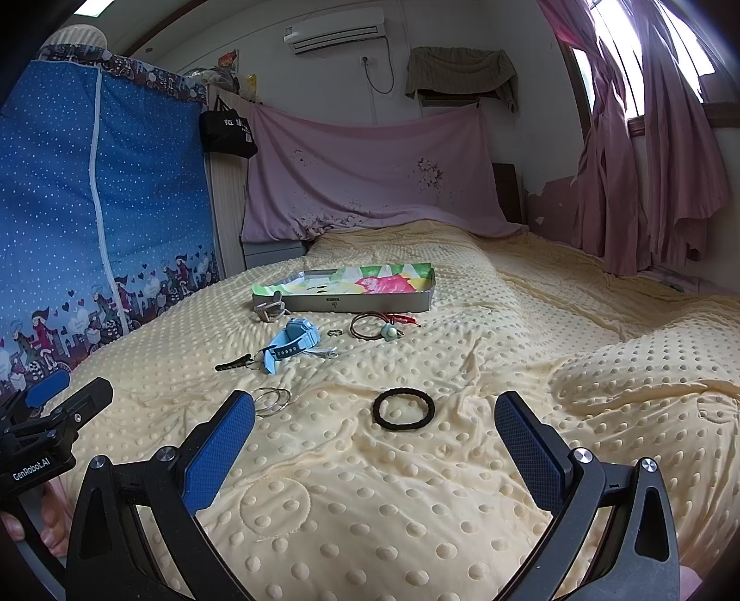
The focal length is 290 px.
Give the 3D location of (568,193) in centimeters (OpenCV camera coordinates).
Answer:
(101.6, -61.5, 111.5)

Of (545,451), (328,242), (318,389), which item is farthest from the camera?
(328,242)

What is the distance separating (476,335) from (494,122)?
2027mm

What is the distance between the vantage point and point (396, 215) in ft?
5.180

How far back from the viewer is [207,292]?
0.671m

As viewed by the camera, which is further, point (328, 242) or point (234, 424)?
point (328, 242)

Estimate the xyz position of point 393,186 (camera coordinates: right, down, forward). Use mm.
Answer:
(146, -857, 1802)

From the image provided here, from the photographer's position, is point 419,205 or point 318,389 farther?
point 419,205

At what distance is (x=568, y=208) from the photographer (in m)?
1.147

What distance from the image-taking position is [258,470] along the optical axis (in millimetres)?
176

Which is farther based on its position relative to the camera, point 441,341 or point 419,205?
point 419,205

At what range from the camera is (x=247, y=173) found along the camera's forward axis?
1.690m

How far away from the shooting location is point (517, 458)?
8.0cm

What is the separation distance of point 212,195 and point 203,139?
0.352 m

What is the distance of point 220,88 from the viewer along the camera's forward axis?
3.997ft

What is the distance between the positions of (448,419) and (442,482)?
0.075 m

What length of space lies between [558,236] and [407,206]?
0.909 m

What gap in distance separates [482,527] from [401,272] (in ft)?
2.003

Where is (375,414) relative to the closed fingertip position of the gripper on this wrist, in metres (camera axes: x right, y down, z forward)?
(0.002, 0.057, 0.120)

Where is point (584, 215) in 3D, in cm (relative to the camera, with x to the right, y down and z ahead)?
(86.7, -39.3, 87.2)

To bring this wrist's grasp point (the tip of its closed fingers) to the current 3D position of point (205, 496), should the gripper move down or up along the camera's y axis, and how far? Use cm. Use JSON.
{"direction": "down", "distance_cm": 1.8}

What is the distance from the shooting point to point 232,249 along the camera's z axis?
159.7cm

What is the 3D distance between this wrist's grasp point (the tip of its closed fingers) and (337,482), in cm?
8.9

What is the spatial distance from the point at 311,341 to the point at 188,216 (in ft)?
3.919

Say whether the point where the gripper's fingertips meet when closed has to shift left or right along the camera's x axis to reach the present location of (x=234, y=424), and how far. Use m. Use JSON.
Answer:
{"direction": "left", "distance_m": 0.051}

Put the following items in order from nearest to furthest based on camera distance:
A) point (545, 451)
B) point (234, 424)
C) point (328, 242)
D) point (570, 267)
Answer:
point (545, 451), point (234, 424), point (570, 267), point (328, 242)

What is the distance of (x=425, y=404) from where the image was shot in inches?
10.12
